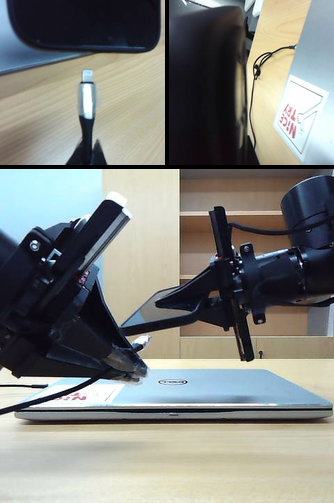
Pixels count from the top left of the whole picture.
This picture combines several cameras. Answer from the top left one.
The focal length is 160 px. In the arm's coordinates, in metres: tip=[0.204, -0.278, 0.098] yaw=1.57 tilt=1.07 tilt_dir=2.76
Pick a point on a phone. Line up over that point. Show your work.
Phone: pixel (85, 24)
Spot straight below the gripper: (51, 149)
Offset right in the image ≈ -0.029 m, ignoring height (the point only appears right of the landing spot because of the viewpoint)
Offset up in the image ≈ 0.047 m
Image right, in the arm's axes = (cos(yaw), sin(yaw)) = (cos(1.57), sin(1.57)) = (0.001, 1.000)
Image up, in the arm's axes = (-sin(yaw), cos(yaw)) = (-1.000, 0.001)
Move = offset right × image right + offset up × image up = -0.029 × (0.001, 1.000) + 0.047 × (-1.000, 0.001) = (-0.047, -0.029) m
New position = tip + move = (0.204, -0.278) + (-0.047, -0.029) = (0.157, -0.307) m
Length of the move = √((-0.047)² + (-0.029)²) = 0.055 m
Lined up to begin with (within 0.02 m)? 0.055 ≥ 0.02, so no
